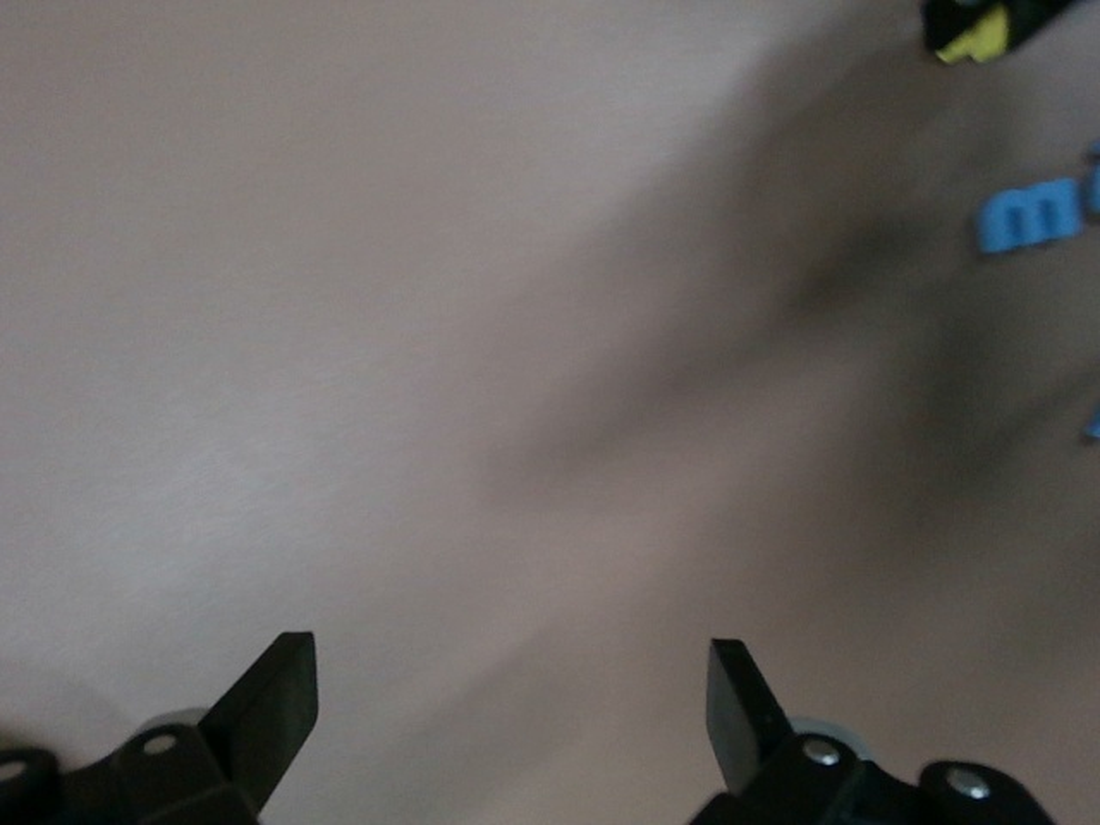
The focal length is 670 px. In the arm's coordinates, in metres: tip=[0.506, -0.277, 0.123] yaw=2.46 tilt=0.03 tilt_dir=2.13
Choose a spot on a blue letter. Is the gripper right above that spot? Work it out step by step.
Blue letter: at (1028, 215)
Where the gripper would land: (525, 532)
Gap right in the image ≈ 0.215 m
Gap up in the image ≈ 0.133 m
Image right, in the arm's axes = (cos(yaw), sin(yaw)) = (cos(2.46), sin(2.46)) = (-0.777, 0.630)
Image up, in the arm's axes = (-sin(yaw), cos(yaw)) = (-0.630, -0.777)
Move = gap right × image right + gap up × image up = 0.215 × (-0.777, 0.630) + 0.133 × (-0.630, -0.777) = (-0.251, 0.032) m
Goal = tip + move = (0.506, -0.277) + (-0.251, 0.032) = (0.255, -0.245) m
Length of the move = √((-0.251)² + 0.032²) = 0.253 m
Lined up (within 0.02 m)? 0.253 ≥ 0.02, so no
